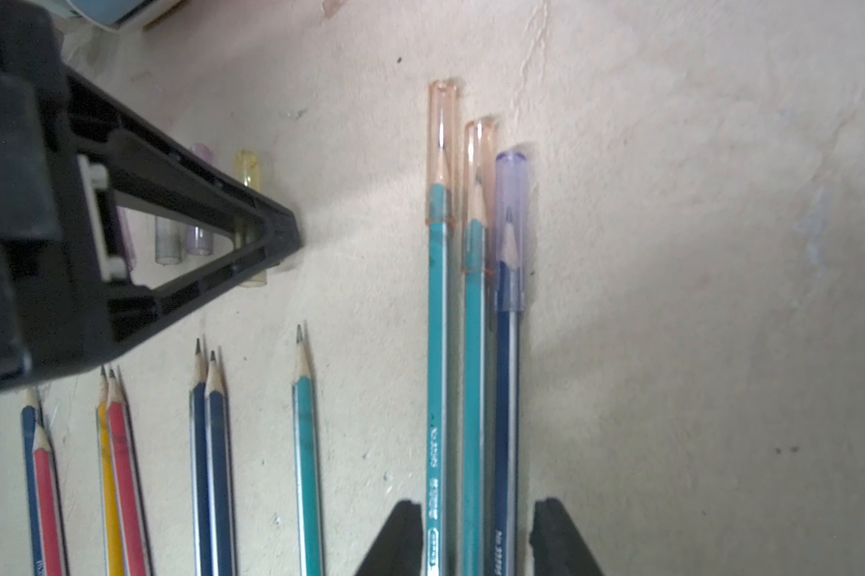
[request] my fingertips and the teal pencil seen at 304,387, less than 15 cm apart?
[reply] yes
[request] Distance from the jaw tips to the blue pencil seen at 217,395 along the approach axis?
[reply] I'd say 7.2 cm.
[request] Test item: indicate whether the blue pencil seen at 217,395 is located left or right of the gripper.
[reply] left
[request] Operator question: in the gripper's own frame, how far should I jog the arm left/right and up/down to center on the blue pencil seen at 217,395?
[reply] It's 10.7 cm left and 2.3 cm down in the gripper's frame.
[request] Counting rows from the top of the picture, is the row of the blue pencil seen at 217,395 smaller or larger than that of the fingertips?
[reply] The row number is smaller for the blue pencil seen at 217,395.
